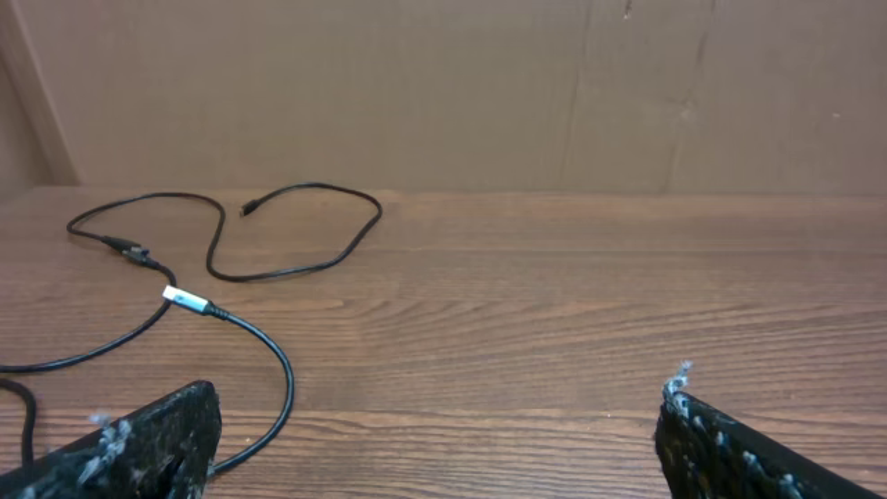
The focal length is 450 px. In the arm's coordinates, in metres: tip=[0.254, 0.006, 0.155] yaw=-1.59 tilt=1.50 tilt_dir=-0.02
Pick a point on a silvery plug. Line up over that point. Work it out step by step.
Silvery plug: at (187, 301)
Spot straight below the gripper: below the picture
Offset right in the picture ≈ -0.176 m
Offset up in the picture ≈ 0.182 m
Picture right, in the arm's axes = (cos(yaw), sin(yaw)) = (cos(-1.59), sin(-1.59)) = (-0.019, -1.000)
Picture up, in the arm's axes = (-sin(yaw), cos(yaw)) = (1.000, -0.019)
Move = offset right × picture right + offset up × picture up = -0.176 × (-0.019, -1.000) + 0.182 × (1.000, -0.019) = (0.185, 0.173) m
New position = tip + move = (0.254, 0.006) + (0.185, 0.173) = (0.439, 0.179) m
Length of the move = √(0.185² + 0.173²) = 0.253 m
Lined up to begin with (within 0.02 m)? 0.253 ≥ 0.02, so no
